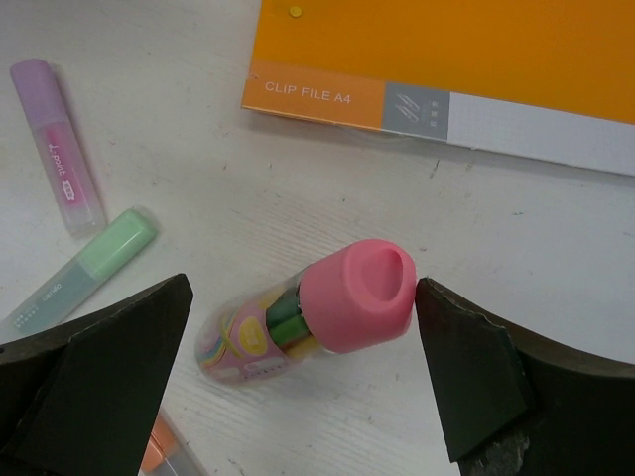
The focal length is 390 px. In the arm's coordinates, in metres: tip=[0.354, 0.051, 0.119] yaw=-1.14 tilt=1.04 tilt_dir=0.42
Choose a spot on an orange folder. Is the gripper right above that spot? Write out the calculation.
Orange folder: pixel (437, 50)
Going straight down, the gripper lands at: (301, 287)
Offset right in the picture ≈ 0.085 m
Offset up in the picture ≈ 0.158 m
Picture right, in the arm's axes = (cos(yaw), sin(yaw)) = (cos(-1.14), sin(-1.14)) = (0.418, -0.909)
Picture up, in the arm's axes = (-sin(yaw), cos(yaw)) = (0.909, 0.418)
Move = offset right * picture right + offset up * picture up = 0.085 * (0.418, -0.909) + 0.158 * (0.909, 0.418) = (0.179, -0.011) m
Goal = tip + move = (0.354, 0.051) + (0.179, -0.011) = (0.533, 0.040) m
Distance to move = sqrt(0.179^2 + (-0.011)^2) = 0.179 m
Lined up (within 0.02 m)? 0.179 >= 0.02, so no
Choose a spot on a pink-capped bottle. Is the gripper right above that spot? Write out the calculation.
Pink-capped bottle: pixel (327, 307)
Going straight down, the gripper lands at: (301, 287)
Offset right in the picture ≈ 0.010 m
Offset up in the picture ≈ -0.008 m
Picture right, in the arm's axes = (cos(yaw), sin(yaw)) = (cos(-1.14), sin(-1.14)) = (0.418, -0.909)
Picture up, in the arm's axes = (-sin(yaw), cos(yaw)) = (0.909, 0.418)
Move = offset right * picture right + offset up * picture up = 0.010 * (0.418, -0.909) + (-0.008) * (0.909, 0.418) = (-0.003, -0.012) m
Goal = tip + move = (0.354, 0.051) + (-0.003, -0.012) = (0.351, 0.039) m
Distance to move = sqrt((-0.003)^2 + (-0.012)^2) = 0.012 m
Lined up (within 0.02 m)? 0.012 < 0.02, so yes
